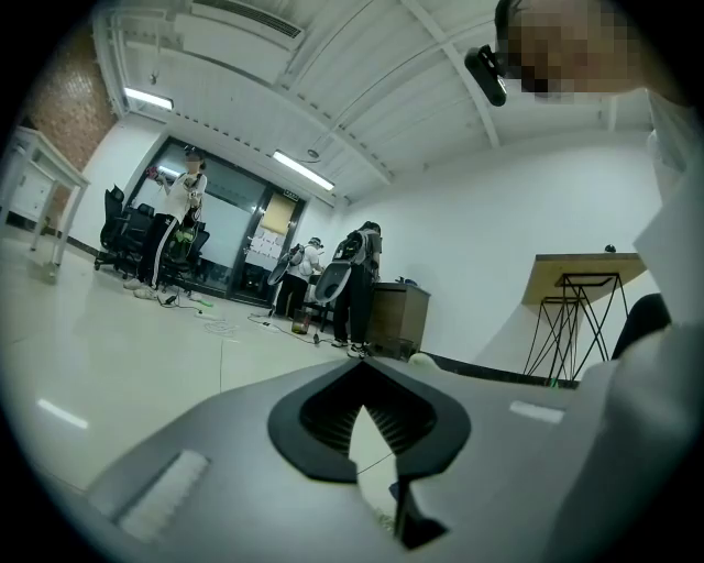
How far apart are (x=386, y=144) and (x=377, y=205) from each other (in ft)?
3.444

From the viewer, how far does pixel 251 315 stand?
1.983m

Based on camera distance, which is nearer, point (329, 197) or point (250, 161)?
point (250, 161)

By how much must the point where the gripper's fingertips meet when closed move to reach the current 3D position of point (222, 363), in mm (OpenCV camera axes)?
(-639, 350, 507)

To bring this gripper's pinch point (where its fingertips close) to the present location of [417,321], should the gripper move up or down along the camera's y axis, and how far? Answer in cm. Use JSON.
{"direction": "down", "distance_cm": 37.9}

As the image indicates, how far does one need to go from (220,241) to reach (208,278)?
73.9 cm

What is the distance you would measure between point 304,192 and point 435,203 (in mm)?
2811

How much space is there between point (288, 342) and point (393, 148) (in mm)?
3005

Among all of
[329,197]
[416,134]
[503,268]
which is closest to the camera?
[503,268]

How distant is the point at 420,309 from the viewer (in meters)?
1.633

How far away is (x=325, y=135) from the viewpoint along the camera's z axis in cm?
216.1

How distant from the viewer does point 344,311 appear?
1702 mm

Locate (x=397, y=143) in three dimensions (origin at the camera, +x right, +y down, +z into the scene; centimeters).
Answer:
(64.8, -208.2, 209.0)

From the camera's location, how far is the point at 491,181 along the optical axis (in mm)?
1457

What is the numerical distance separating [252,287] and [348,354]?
261.2 cm

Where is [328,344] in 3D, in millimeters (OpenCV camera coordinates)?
(-274, 670, 1609)

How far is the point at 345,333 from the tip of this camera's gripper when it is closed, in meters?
1.666

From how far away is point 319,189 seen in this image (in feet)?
11.348

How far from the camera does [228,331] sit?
1.060 metres

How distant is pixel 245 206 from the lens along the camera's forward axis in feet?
9.385

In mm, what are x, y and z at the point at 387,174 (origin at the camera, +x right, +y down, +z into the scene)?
(588, -1903, 2693)

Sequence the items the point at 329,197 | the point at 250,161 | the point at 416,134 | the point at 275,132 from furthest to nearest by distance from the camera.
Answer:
the point at 329,197 → the point at 250,161 → the point at 275,132 → the point at 416,134

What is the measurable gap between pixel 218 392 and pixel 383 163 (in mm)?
3385

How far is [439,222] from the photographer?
1.890 m

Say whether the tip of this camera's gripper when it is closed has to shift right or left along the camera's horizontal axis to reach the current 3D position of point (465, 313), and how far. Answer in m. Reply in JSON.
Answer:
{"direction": "right", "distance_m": 1.052}

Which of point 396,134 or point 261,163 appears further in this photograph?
point 261,163
